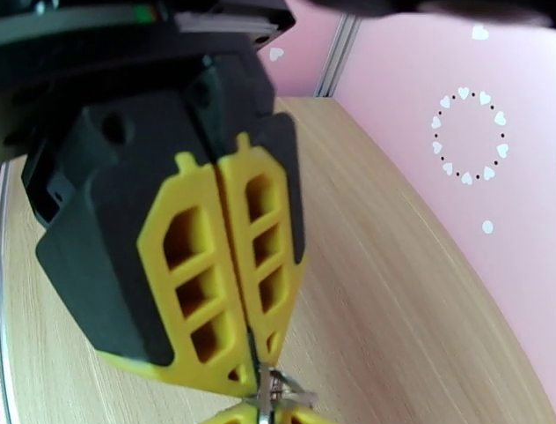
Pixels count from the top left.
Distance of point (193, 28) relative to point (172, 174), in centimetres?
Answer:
3.5
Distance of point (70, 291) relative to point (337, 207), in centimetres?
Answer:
52.8
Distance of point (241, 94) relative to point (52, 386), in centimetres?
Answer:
36.3
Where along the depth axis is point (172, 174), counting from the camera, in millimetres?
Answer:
67
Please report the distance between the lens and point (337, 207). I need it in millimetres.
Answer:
585
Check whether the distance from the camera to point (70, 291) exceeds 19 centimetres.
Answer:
No
